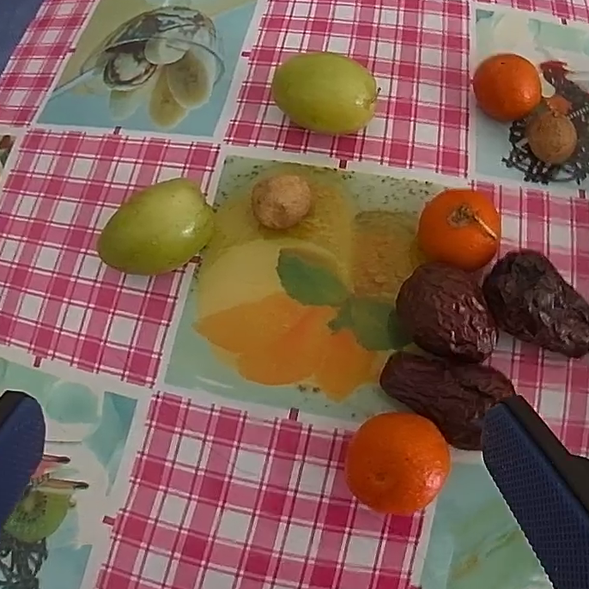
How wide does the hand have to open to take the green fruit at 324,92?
Approx. 4.9 cm.

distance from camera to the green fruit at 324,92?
Approx. 23.2 cm.

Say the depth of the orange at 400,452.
Approx. 16.9 cm.

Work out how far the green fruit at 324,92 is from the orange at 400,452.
Approx. 15.6 cm.

